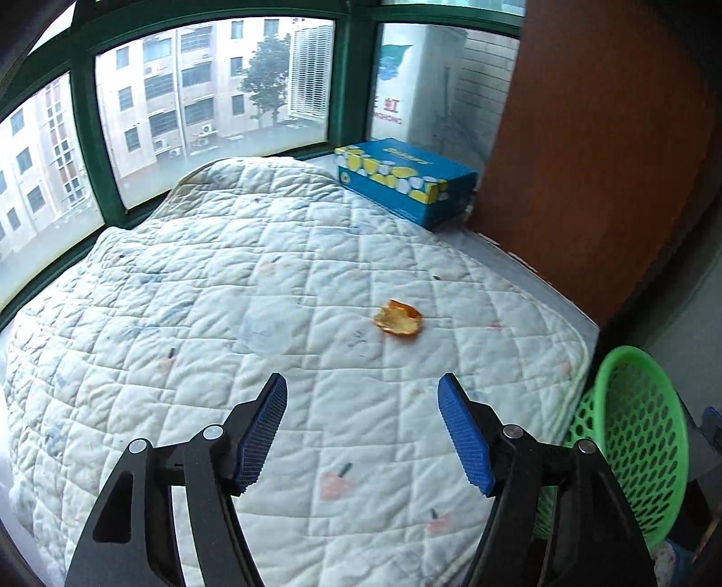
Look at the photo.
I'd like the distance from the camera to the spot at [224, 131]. about 48.3 centimeters
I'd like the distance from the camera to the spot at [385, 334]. about 29.1 centimeters
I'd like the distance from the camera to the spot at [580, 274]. about 32.2 centimeters
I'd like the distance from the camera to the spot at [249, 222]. about 41.3 centimeters
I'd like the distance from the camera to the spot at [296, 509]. about 17.3 centimeters
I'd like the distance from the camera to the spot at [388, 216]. about 44.7 centimeters
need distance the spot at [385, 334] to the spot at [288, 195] about 33.9 centimeters
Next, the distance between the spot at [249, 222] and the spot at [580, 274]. about 52.9 centimeters
